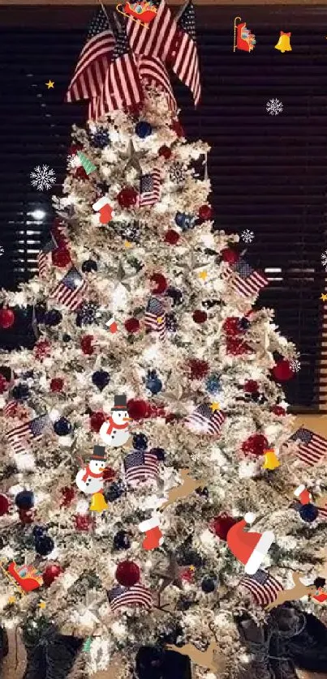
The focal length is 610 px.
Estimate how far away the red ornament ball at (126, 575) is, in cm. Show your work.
Edge pixels: (128, 560), (128, 587)
Actual span ≈ 9.2 cm
Span in pixels = 587 − 560 = 27 px
Distance = focal length × actual span / span in pixels = 610 × 9.2 / 27 = 207.9 cm
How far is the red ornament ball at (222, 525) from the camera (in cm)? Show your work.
Edge pixels: (234, 517), (220, 539)
Actual span ≈ 9.7 cm
Span in pixels = √((234 − 220)² + (539 − 517)²) = 26 px
Distance = focal length × actual span / span in pixels = 610 × 9.7 / 26 = 227.6 cm
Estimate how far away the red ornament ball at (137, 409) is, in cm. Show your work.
Edge pixels: (127, 409), (151, 409)
Actual span ≈ 8.3 cm
Span in pixels = 151 − 127 = 24 px
Distance = focal length × actual span / span in pixels = 610 × 8.3 / 24 = 211.0 cm
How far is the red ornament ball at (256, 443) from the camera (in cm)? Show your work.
Edge pixels: (241, 445), (268, 445)
Actual span ≈ 10.0 cm
Span in pixels = 268 − 241 = 27 px
Distance = focal length × actual span / span in pixels = 610 × 10.0 / 27 = 225.9 cm
